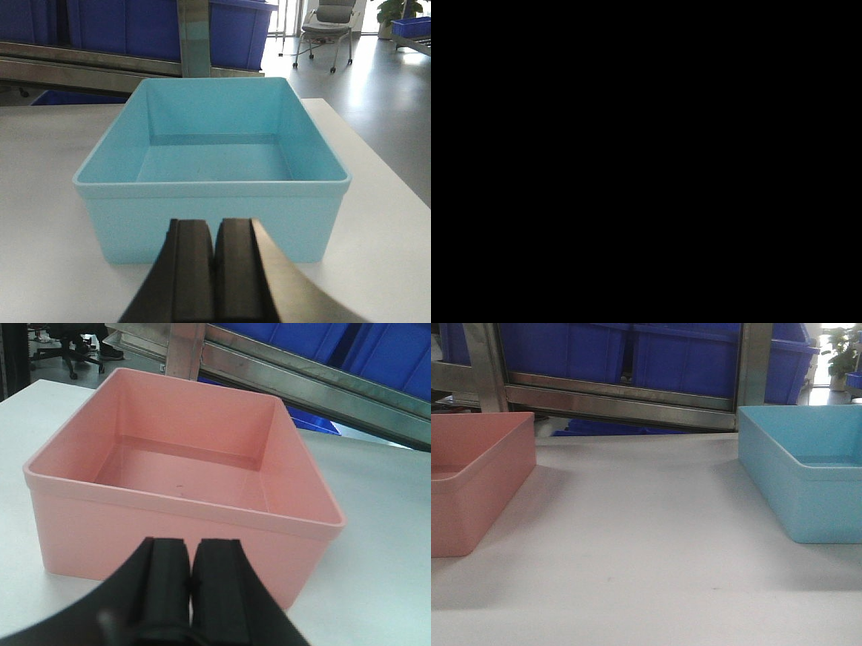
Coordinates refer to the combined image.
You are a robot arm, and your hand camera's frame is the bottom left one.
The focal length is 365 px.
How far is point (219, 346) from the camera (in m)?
0.713
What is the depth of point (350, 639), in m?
0.302
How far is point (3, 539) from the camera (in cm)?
33.5
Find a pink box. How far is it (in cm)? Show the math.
Position in the image: (179, 524)
Endpoints: (28, 461), (340, 509)
Size in the image = √((340 - 28)² + (509 - 461)²) = 316 px
Actual size ≈ 22.9 cm
Distance = focal length × actual size / size in the image = 365 × 22.9 / 316 = 26.5 cm
